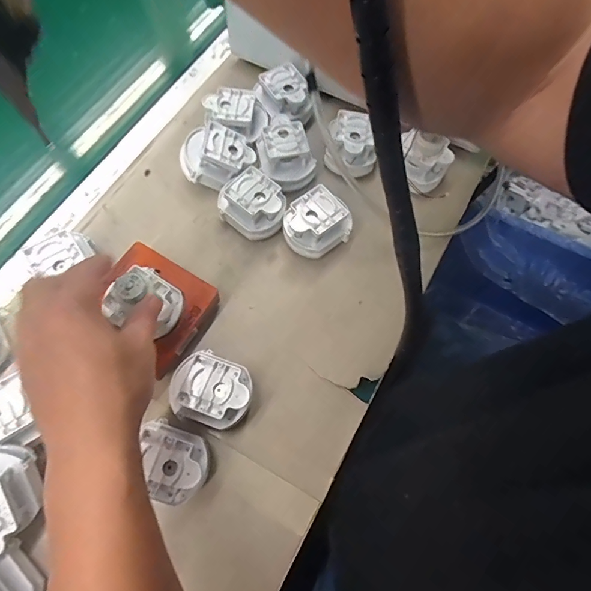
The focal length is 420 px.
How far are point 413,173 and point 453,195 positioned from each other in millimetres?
52

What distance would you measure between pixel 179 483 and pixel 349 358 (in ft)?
0.60

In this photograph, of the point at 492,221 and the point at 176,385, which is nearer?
the point at 176,385

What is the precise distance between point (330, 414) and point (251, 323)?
0.384 feet

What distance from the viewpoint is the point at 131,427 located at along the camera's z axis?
24.8 cm

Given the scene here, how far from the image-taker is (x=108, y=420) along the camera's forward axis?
24.0 cm

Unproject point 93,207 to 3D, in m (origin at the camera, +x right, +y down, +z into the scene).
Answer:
(-0.219, -0.095, 0.453)

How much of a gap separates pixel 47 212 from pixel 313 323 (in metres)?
0.32

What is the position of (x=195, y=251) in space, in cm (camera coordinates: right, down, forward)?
(-10.7, -4.6, 44.6)

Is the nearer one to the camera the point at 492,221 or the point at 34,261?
the point at 34,261

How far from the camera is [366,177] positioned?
0.48 m

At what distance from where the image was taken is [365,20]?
0.16m

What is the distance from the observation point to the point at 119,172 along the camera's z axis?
1.555 feet

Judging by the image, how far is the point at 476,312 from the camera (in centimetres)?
91.1

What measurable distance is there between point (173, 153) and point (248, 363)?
10.30 inches

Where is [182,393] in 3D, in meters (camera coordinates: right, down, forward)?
(-0.093, 0.081, 0.344)

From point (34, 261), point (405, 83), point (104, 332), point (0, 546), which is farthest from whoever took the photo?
point (34, 261)

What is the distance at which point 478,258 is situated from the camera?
28.26 inches

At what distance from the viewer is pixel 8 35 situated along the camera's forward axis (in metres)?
0.18

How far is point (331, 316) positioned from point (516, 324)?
0.65 metres

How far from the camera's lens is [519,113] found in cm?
22.7

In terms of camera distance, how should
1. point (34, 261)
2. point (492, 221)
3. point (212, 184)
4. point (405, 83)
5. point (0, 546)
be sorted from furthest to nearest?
point (492, 221) > point (212, 184) > point (34, 261) > point (0, 546) > point (405, 83)

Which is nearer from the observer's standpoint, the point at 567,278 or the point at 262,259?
the point at 262,259
